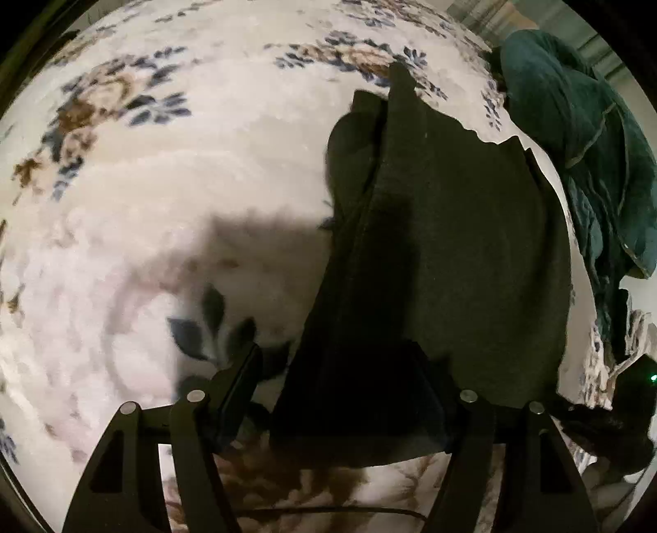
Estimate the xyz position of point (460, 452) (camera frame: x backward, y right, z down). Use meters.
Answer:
(-0.046, 0.033, 0.044)

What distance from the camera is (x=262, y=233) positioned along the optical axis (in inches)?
5.67

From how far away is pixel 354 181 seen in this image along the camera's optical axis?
0.502 ft

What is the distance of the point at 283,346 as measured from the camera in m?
0.134

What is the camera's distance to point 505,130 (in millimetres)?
307

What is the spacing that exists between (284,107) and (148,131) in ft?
0.363

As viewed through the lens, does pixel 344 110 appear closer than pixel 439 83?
Yes

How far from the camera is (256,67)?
0.171 m

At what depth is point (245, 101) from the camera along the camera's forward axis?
6.17 inches

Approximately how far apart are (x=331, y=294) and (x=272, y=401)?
0.224 ft

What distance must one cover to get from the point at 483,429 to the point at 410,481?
126 millimetres

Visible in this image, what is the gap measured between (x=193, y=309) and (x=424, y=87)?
1.209 ft

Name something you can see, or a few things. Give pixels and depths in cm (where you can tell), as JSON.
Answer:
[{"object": "dark green garment", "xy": [430, 246]}, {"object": "green light", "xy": [654, 378]}, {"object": "white floral blanket", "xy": [164, 205], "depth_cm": 12.2}, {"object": "crumpled teal garment", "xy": [575, 143]}]

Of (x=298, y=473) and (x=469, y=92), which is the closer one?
(x=298, y=473)

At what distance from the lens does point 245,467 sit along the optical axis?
0.350 feet

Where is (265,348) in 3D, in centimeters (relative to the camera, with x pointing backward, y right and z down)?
(-13.1, -3.6, 3.9)

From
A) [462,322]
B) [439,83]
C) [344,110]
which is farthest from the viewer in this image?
[439,83]

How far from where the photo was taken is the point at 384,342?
11.9 cm
